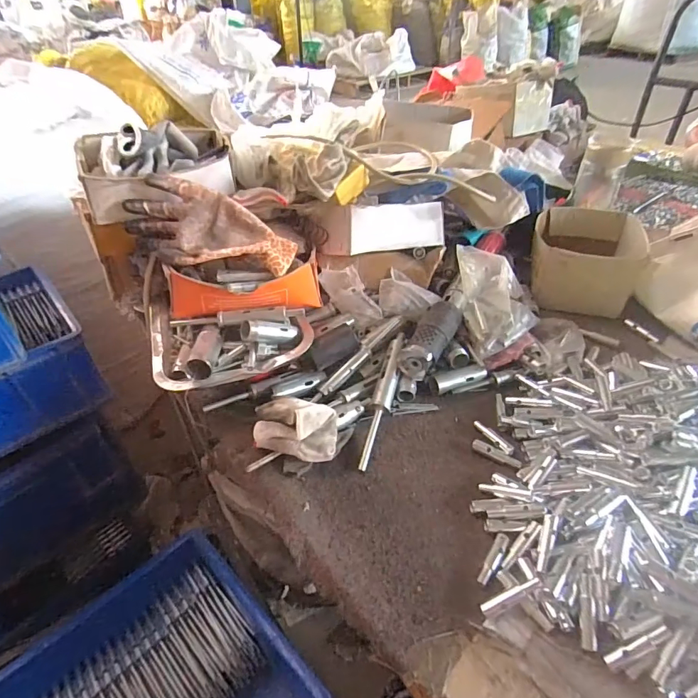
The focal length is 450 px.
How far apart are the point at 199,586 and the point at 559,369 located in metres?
0.55

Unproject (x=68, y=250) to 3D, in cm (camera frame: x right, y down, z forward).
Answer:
(-63.7, -22.4, 101.5)

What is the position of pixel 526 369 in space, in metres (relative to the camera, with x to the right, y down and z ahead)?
(0.219, 0.025, 0.553)

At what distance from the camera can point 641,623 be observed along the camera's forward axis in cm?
32.5

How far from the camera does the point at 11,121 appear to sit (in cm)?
105.1

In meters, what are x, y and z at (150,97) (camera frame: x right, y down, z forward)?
(-0.977, -1.239, 2.197)

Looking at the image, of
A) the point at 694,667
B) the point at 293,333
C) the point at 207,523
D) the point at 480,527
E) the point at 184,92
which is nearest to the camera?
the point at 694,667

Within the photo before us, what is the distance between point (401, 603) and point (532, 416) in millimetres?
250

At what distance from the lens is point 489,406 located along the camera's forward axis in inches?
20.48

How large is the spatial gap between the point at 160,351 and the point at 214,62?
251.4cm

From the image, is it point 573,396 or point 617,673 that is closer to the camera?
point 617,673

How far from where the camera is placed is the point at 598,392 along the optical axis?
19.63 inches

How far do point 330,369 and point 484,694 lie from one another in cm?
35.2

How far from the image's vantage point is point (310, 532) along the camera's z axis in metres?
0.40

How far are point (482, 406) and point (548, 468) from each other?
0.347ft

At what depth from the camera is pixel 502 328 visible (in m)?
0.56

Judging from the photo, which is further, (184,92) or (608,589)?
(184,92)

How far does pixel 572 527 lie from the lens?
39.3 centimetres

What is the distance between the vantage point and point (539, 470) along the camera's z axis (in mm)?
438

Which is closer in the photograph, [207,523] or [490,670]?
[490,670]

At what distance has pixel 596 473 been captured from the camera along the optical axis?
0.43 m

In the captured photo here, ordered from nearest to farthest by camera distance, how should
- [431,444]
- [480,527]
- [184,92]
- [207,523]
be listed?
[480,527]
[431,444]
[207,523]
[184,92]

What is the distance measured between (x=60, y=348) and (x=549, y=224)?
78.7 centimetres
